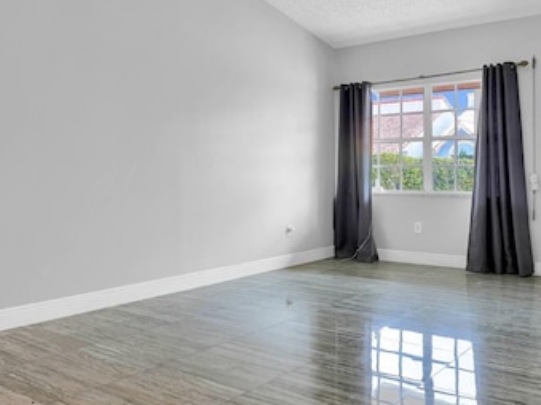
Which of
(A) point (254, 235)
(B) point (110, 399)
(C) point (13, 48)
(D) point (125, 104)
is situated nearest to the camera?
(B) point (110, 399)

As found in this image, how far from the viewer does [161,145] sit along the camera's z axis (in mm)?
4485

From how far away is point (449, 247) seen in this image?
239 inches

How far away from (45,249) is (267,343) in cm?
167

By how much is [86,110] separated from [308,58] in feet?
10.6

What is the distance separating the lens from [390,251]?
257 inches

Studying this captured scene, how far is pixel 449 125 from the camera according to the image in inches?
241

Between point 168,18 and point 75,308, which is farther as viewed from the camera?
point 168,18

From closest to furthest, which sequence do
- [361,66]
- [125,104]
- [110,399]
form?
[110,399] → [125,104] → [361,66]

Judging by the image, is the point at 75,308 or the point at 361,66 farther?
the point at 361,66

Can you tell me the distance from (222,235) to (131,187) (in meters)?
1.18

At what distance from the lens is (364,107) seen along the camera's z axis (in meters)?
6.53

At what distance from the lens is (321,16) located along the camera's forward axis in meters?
5.91

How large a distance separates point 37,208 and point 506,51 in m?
4.75

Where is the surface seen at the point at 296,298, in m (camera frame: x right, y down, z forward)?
(0.20, 0.77, 4.36)

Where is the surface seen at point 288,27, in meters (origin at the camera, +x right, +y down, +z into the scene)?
(0.19, -1.93, 6.01)

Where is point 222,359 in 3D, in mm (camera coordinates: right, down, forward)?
(-251, 820, 2837)

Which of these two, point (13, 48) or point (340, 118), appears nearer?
point (13, 48)

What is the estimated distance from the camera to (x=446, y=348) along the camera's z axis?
9.91 feet

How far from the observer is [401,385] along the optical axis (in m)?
2.47

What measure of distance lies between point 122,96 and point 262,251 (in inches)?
90.1

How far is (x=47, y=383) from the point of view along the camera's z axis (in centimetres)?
249

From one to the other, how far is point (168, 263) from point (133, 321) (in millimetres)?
973
